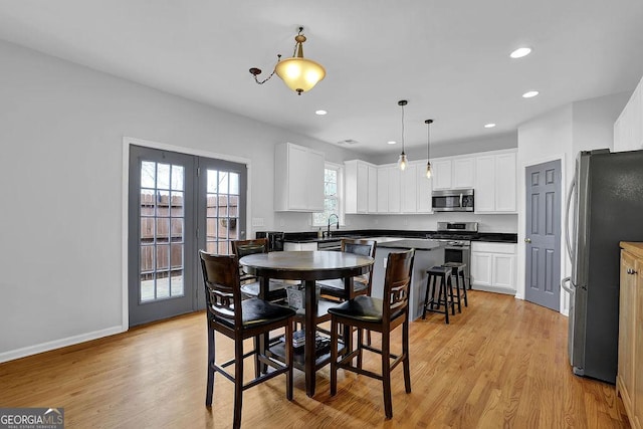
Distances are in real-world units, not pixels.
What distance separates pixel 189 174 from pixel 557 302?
5.07 meters

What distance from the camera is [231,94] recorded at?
3.86 meters

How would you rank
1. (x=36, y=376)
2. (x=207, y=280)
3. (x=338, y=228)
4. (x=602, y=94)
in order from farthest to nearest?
(x=338, y=228) > (x=602, y=94) > (x=36, y=376) > (x=207, y=280)

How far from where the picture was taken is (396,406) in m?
2.11

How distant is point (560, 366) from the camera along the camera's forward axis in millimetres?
2678

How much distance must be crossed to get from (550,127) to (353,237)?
3832 mm

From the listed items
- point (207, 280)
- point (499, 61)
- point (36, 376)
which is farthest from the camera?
point (499, 61)

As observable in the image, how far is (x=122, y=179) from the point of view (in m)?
3.43

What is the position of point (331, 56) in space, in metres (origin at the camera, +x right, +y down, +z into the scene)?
(0.09, -1.45, 2.93)

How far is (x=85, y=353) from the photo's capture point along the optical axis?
291 centimetres

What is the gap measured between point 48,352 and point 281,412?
2408 mm

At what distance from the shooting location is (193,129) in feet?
13.3

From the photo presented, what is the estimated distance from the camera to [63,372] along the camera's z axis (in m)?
2.55

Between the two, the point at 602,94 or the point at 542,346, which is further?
the point at 602,94

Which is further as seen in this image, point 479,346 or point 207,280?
point 479,346

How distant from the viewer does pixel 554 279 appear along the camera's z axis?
4301 mm

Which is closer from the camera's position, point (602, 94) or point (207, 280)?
point (207, 280)

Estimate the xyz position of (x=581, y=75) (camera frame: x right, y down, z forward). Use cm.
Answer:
(269, -143, 331)

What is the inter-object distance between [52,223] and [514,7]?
13.8 feet

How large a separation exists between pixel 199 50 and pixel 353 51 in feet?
4.50

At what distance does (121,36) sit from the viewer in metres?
2.63

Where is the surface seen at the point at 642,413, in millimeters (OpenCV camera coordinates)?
(1593, 987, 1586)

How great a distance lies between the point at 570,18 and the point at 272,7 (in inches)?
85.6
